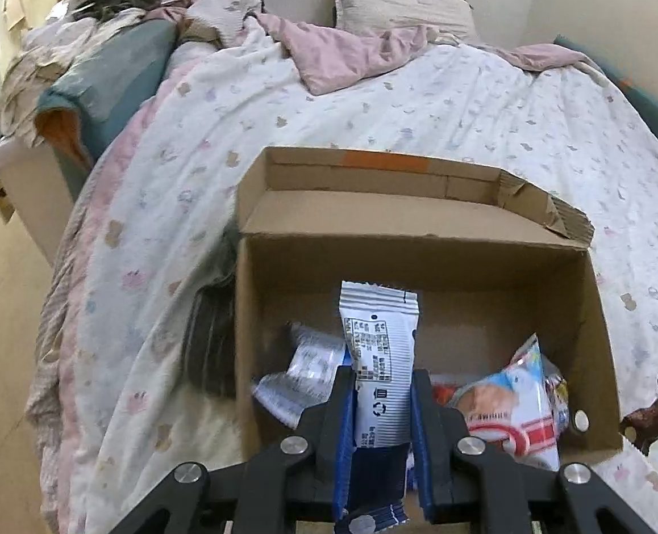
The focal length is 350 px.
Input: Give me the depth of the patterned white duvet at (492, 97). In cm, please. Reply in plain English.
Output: It's roughly 66.6 cm from the lens.
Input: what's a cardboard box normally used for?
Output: it's used for storing, packing or shipping things.
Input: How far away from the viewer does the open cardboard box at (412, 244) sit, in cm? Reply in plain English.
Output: Roughly 23.0 cm from the viewpoint.
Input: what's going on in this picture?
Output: a black and blue gripper is holding a white and dark blue packet over an open cardboard box with other packets in it, with a bed behind.
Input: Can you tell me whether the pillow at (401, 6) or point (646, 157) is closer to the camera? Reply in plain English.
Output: point (646, 157)
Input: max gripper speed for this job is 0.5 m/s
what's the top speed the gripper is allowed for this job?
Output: 0.5 m/s
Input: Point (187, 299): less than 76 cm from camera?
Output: yes
